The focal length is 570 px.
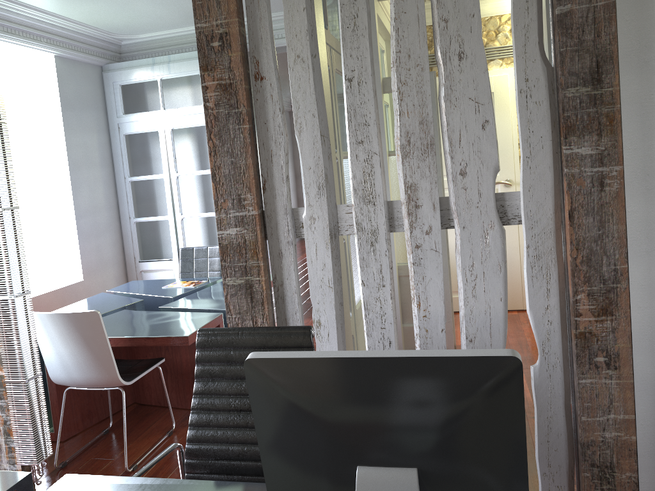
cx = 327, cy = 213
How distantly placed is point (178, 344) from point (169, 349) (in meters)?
0.63

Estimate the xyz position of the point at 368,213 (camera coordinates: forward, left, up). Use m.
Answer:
(2.12, -0.15, 0.00)

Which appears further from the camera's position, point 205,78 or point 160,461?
point 160,461

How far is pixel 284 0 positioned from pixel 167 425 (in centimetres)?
275

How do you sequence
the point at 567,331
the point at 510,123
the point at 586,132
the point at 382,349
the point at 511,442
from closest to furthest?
1. the point at 511,442
2. the point at 586,132
3. the point at 567,331
4. the point at 382,349
5. the point at 510,123

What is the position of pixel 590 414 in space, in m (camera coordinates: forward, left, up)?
(1.96, -0.91, -0.70)

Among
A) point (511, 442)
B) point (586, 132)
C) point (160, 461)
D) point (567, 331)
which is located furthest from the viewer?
point (160, 461)

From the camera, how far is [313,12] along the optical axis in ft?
6.88

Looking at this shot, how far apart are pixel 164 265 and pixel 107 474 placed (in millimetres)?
3018

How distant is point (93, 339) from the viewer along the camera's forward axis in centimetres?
296

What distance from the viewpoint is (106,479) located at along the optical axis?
62.2 inches

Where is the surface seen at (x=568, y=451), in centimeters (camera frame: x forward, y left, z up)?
(204, -87, -85)

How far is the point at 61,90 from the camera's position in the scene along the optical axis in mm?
5233

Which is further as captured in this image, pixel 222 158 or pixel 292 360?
pixel 222 158

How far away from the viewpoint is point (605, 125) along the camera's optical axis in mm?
1858

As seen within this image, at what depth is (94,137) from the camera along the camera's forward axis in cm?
567

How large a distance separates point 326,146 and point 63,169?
13.1 feet

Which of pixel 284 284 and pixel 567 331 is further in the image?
pixel 284 284

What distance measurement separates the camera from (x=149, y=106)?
20.2 ft

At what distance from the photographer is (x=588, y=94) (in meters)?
1.86

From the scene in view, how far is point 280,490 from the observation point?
1.08 metres

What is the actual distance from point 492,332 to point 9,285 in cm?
210

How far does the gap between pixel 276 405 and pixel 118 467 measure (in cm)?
259
